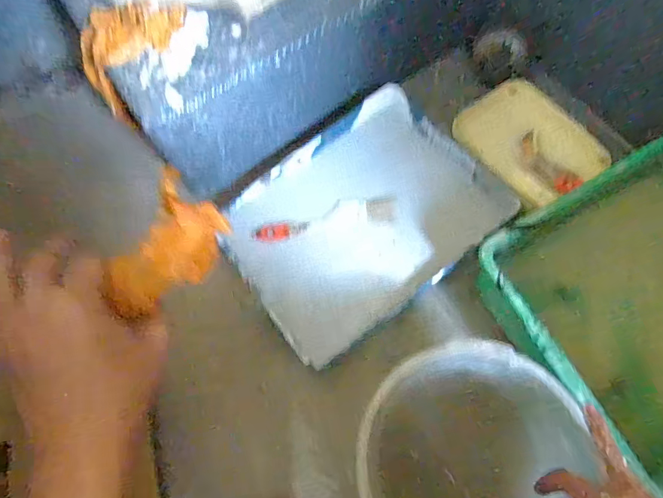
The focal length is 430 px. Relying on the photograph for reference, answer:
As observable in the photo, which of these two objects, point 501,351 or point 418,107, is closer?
point 501,351

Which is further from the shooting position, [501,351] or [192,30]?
[192,30]

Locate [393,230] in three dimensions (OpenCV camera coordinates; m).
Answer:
(0.090, -0.027, 0.628)

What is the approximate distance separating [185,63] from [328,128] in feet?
0.744

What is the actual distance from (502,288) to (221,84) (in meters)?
0.429

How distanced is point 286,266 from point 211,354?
16.0 centimetres

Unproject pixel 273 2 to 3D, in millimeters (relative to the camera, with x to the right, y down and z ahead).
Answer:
(-75, -319, 559)

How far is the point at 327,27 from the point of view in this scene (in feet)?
1.922

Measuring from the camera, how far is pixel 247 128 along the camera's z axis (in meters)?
0.633

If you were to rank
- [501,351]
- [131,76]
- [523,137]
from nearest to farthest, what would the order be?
[501,351], [131,76], [523,137]

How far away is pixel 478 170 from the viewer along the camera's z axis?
62.7cm

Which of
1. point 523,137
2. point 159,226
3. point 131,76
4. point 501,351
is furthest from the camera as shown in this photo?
point 523,137

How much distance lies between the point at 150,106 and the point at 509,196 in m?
0.489

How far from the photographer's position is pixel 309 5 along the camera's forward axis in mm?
568

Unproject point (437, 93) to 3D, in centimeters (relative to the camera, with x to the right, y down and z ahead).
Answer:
(16.6, -24.3, 67.4)

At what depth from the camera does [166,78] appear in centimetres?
55.6

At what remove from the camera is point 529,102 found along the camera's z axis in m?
0.648

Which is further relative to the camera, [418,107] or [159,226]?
[418,107]

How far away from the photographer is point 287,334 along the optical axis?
57.7 centimetres

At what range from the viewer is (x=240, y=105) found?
59.5 centimetres

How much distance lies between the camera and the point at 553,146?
2.059 feet

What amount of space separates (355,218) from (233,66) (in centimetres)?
26.3

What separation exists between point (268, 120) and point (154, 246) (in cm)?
40.3
